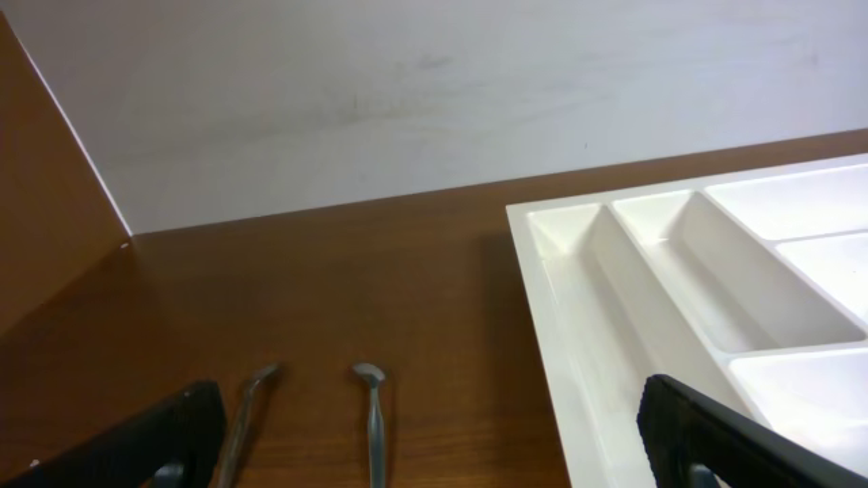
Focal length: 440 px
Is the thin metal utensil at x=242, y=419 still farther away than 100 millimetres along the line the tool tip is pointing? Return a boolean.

true

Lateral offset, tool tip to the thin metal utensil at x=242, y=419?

left: 13.9 centimetres

